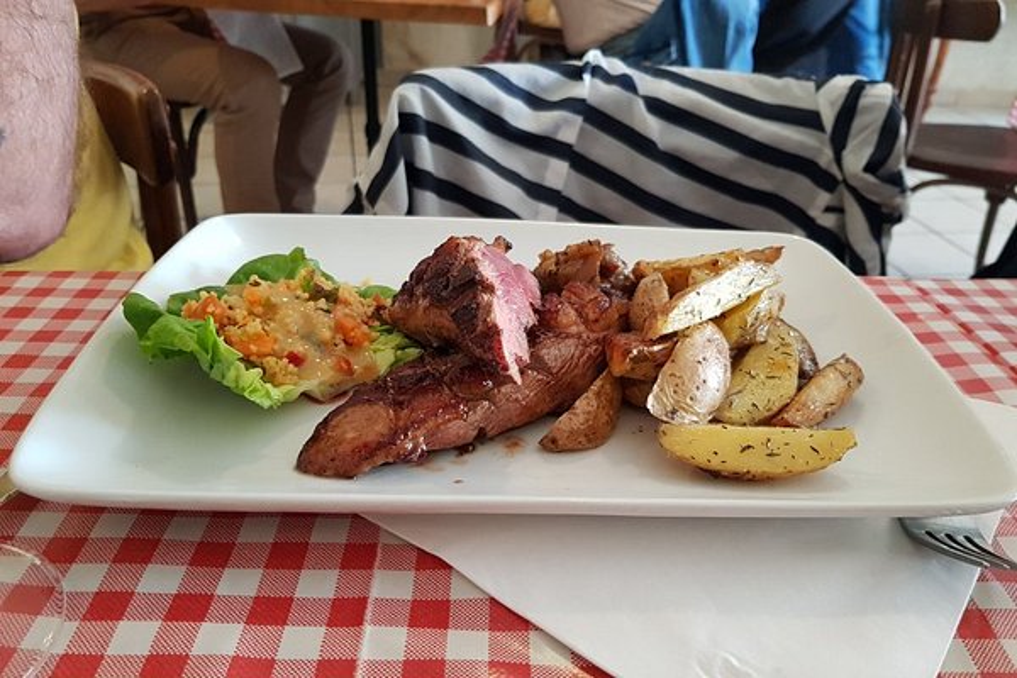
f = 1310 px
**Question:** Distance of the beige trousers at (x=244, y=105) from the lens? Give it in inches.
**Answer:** about 76.8 inches

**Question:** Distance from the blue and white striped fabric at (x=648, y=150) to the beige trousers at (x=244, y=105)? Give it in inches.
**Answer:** about 35.0 inches

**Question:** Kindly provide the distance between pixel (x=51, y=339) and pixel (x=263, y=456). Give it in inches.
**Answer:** about 9.2 inches

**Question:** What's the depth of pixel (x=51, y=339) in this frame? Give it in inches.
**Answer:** about 37.2 inches

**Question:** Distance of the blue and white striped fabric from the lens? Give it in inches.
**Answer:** about 49.4 inches

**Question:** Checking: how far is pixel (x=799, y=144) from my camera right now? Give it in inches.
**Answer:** about 48.5 inches

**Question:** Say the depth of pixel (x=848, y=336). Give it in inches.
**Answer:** about 36.9 inches

